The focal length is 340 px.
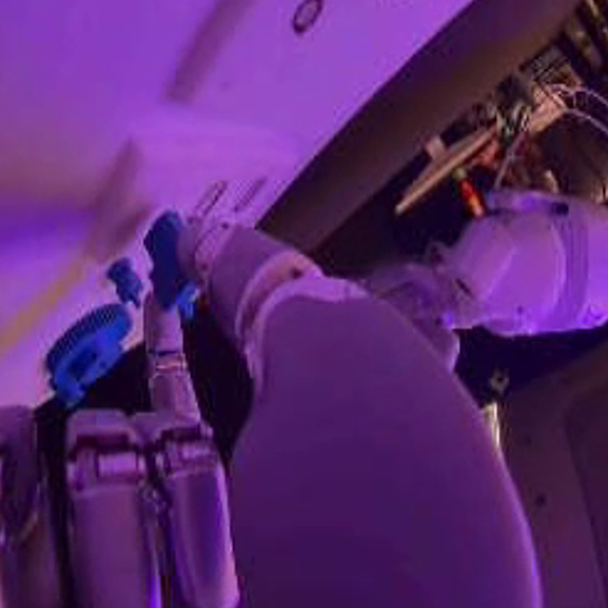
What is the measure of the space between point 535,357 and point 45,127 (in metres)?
3.167

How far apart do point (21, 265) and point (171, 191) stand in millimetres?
63

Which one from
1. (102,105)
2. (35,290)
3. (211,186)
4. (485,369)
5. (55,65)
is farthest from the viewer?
(485,369)

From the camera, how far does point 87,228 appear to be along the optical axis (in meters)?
0.109

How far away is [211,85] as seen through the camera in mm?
98

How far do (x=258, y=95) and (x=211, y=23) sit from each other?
4.1 cm

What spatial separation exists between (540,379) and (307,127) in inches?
122.12

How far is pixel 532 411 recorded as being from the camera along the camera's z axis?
90.66 inches

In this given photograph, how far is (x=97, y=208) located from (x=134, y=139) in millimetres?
27

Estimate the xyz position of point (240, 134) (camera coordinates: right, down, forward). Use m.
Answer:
(-0.025, -0.059, 0.137)

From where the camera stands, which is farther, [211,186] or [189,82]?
[211,186]

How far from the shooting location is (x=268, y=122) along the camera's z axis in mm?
146

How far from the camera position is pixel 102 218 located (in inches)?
4.36

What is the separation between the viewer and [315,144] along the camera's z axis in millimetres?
213

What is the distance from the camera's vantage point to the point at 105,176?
0.097 metres

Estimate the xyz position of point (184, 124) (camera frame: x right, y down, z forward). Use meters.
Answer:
(-0.040, -0.051, 0.107)

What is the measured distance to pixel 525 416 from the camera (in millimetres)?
2322

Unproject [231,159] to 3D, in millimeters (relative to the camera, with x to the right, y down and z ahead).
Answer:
(-31, -53, 145)

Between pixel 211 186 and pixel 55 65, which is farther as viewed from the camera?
pixel 211 186

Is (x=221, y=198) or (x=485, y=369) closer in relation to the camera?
(x=221, y=198)

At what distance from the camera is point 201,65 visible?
0.090m

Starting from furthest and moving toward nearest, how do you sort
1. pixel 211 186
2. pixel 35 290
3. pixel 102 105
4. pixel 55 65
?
pixel 211 186 > pixel 35 290 > pixel 102 105 > pixel 55 65

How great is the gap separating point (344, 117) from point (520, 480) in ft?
8.115
